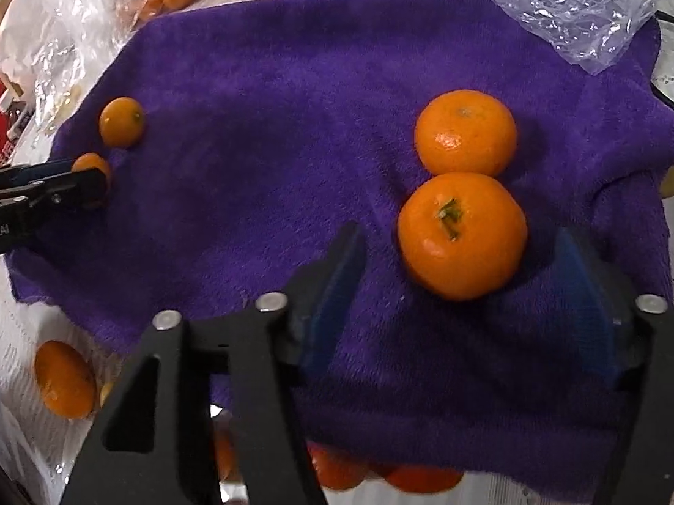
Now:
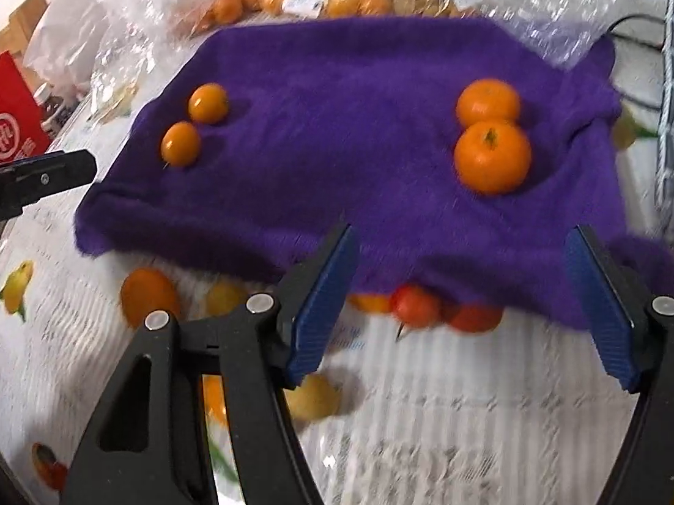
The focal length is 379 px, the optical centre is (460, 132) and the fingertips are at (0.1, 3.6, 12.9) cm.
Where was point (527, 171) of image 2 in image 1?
[519, 261]
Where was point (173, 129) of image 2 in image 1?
[82, 159]
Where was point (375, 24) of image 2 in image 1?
[323, 0]
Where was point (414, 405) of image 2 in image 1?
out of view
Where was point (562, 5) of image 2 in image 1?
out of view
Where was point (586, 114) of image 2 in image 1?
[625, 156]
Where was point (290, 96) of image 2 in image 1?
[212, 106]
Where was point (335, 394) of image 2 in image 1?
out of view
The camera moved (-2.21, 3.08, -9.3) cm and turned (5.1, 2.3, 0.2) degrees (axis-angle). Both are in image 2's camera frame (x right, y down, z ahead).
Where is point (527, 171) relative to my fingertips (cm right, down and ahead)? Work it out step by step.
In image 1: (519, 261)
Lens distortion: small
Without the rotation = (519, 261) rotated by (-5.1, -2.3, -0.2) degrees = (506, 299)
Parallax in y = 299 - 171 = 128 px
Pixels from centre = 299 - 132 = 167 px
Depth = (focal length * move down - pixels from centre * move ahead) / parallax = (379 * 3.08 - 167 * (-9.3)) / 128 = (1167.32 - (-1553.1)) / 128 = 2720.42 / 128 = 21.3 cm
Right of the camera = (x - centre x) * depth / focal length = (527 - 460) * 21.3 / 379 = 3.8 cm
Down from the camera = (y - centre y) * depth / focal length = (171 - 132) * 21.3 / 379 = 2.2 cm
Offset = (right, down, depth) - fingertips = (3.8, 2.2, 21.3) - (0.1, 3.6, 12.9) = (3.7, -1.4, 8.4) cm
Between the fingers? no
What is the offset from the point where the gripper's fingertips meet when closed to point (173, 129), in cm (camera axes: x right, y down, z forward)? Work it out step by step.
In image 1: (82, 159)
Lens distortion: too large to triangulate
Depth by eye ≈ 21.6 cm
Right of the camera ≈ -20.8 cm
Down from the camera ≈ -0.2 cm
Offset = (right, down, depth) - fingertips = (-20.8, -0.2, 21.6) - (0.1, 3.6, 12.9) = (-20.9, -3.8, 8.7) cm
Between the fingers? no
